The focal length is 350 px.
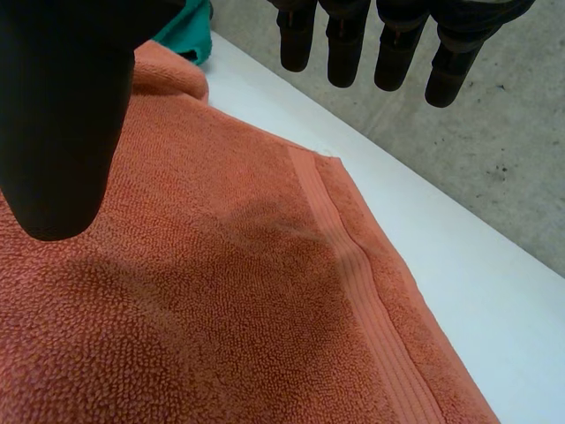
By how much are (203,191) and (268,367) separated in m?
0.122

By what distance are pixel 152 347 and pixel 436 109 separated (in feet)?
1.833

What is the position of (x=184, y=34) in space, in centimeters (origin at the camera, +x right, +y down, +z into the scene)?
(-12.4, -22.7, 45.1)

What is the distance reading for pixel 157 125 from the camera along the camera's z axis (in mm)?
266

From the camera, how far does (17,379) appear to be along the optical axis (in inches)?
3.65

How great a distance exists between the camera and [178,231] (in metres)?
0.186

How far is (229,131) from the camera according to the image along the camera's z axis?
1.071 ft

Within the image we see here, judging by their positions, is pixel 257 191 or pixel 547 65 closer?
pixel 257 191

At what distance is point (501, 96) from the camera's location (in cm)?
49.3

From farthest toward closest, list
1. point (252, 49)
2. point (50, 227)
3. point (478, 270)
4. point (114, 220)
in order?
1. point (252, 49)
2. point (478, 270)
3. point (114, 220)
4. point (50, 227)

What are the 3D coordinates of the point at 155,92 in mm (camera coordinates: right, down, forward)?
(-109, -103, 306)

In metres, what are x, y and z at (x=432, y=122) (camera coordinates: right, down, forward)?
(0.245, -0.139, 0.555)

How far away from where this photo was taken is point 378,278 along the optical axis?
0.246 m

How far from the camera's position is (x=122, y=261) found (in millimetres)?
145

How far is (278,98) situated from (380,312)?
1.383ft

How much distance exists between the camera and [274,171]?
12.12 inches

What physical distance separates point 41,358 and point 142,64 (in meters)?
0.258

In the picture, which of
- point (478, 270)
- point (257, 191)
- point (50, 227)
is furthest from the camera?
point (478, 270)

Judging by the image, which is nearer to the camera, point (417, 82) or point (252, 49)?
point (417, 82)

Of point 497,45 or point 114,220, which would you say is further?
point 497,45

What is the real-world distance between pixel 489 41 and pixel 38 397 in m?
0.612

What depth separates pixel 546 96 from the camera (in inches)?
18.27
